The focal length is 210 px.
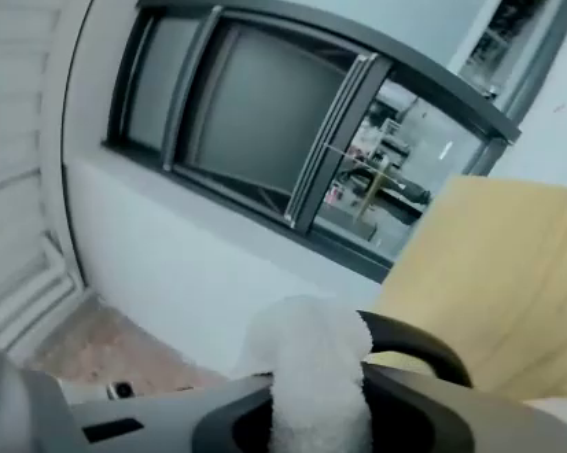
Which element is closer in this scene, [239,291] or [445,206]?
[445,206]

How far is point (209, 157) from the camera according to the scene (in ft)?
4.127

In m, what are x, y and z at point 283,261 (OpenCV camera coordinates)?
(-0.002, 0.144, 0.865)

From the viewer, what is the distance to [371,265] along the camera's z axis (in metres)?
1.010

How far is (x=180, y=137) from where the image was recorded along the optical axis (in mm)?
1153

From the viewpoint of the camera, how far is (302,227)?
1030 mm

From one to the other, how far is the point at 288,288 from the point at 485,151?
1.092 m

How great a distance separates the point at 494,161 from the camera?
61.6 centimetres

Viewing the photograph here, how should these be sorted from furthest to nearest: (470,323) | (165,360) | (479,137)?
(165,360) > (479,137) > (470,323)

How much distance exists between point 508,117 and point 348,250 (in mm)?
999

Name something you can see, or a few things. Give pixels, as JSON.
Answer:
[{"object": "black handle", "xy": [427, 347]}, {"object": "cloth", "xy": [312, 405]}]

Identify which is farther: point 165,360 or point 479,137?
point 165,360

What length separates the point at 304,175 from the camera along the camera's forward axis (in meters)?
0.937

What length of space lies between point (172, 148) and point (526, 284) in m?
1.408

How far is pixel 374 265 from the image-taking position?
40.33 inches

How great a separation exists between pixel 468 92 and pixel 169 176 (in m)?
1.462

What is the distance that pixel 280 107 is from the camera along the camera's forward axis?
1084mm

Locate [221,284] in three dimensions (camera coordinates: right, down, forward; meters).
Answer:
(-0.291, 0.260, 0.950)
